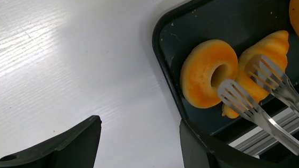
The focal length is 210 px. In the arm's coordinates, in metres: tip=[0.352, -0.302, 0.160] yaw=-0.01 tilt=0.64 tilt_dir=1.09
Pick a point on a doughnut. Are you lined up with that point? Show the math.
Doughnut: pixel (203, 75)
Spot straight below the gripper: (108, 78)
Offset right in the image: about 0.118 m
Offset up in the image: about 0.005 m
Image right, in the arm's axes = (cos(yaw), sin(yaw)) = (cos(-0.01), sin(-0.01)) = (1.000, -0.010)
Image up, in the arm's axes = (-sin(yaw), cos(yaw)) = (0.010, 1.000)
Move = offset right * image right + offset up * image up = 0.118 * (1.000, -0.010) + 0.005 * (0.010, 1.000) = (0.118, 0.004) m
Target = tip + move = (0.352, -0.302) + (0.118, 0.004) = (0.470, -0.298) m
Distance to move = sqrt(0.118^2 + 0.004^2) = 0.118 m
Lined up (within 0.02 m)? 0.118 >= 0.02, so no
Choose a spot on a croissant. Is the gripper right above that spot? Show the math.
Croissant: pixel (275, 48)
Spot straight below the gripper: (108, 78)
Offset right in the image: about 0.240 m
Offset up in the image: about 0.037 m
Image right, in the arm's axes = (cos(yaw), sin(yaw)) = (cos(-0.01), sin(-0.01)) = (1.000, -0.010)
Image up, in the arm's axes = (-sin(yaw), cos(yaw)) = (0.010, 1.000)
Move = offset right * image right + offset up * image up = 0.240 * (1.000, -0.010) + 0.037 * (0.010, 1.000) = (0.240, 0.035) m
Target = tip + move = (0.352, -0.302) + (0.240, 0.035) = (0.592, -0.267) m
Distance to move = sqrt(0.240^2 + 0.035^2) = 0.243 m
Lined up (within 0.02 m)? 0.243 >= 0.02, so no
